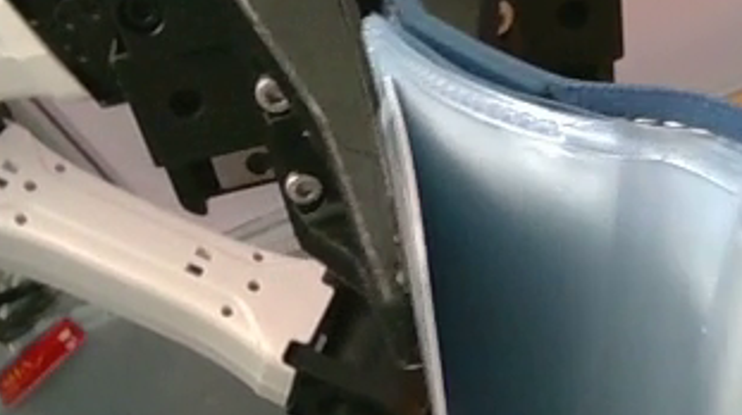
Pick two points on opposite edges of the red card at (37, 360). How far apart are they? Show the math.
Actual span ~ 8.8 cm
Edge pixels: (0, 398), (74, 324)
Apparent span = sqrt((74 - 0)**2 + (398 - 324)**2) = 105 px
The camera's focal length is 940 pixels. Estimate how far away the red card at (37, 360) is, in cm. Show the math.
Depth = focal length * actual span / apparent span = 940 * 8.8 / 105 = 78.8 cm
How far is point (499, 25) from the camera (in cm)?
16.8
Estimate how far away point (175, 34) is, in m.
0.17
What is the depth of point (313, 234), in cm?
17.0
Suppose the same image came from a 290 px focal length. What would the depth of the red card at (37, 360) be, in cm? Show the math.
Depth = focal length * actual span / apparent span = 290 * 8.8 / 105 = 24.3 cm
